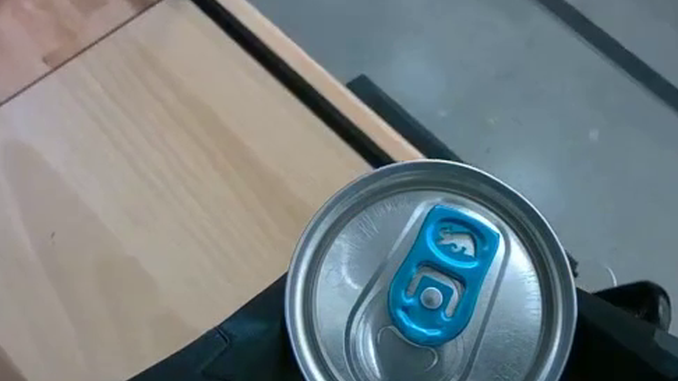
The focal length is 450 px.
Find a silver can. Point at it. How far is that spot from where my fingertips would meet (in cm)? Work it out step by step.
Where the fingertips would meet: pixel (432, 297), depth: about 10.9 cm
Silver can: pixel (433, 293), depth: about 7.8 cm
Ahead = object depth - fingertip depth = 7.8 - 10.9 = -3.1 cm
Right of the fingertips: about -0.3 cm
Down from the fingertips: about -0.6 cm
Total distance = sqrt(ahead^2 + right^2 + down^2) = sqrt((-3.1)^2 + (-0.3)^2 + (-0.6)^2) = 3.2 cm
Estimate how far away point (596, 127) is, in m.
1.285
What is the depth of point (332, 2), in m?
1.380
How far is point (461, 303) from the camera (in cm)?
7.8
